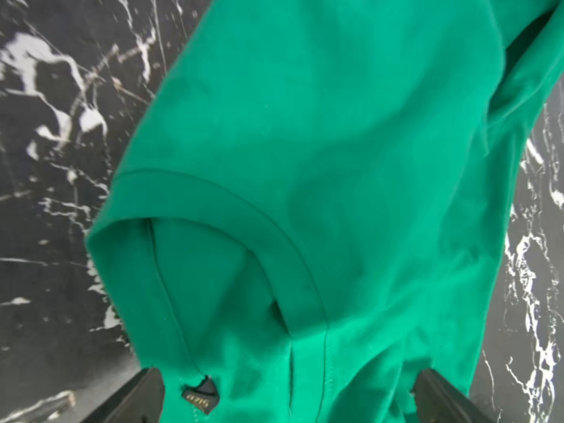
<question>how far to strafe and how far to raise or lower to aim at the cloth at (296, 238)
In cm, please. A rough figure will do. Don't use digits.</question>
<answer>right zero centimetres / up three centimetres</answer>
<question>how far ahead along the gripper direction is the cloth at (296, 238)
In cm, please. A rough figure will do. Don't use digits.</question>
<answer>five centimetres</answer>
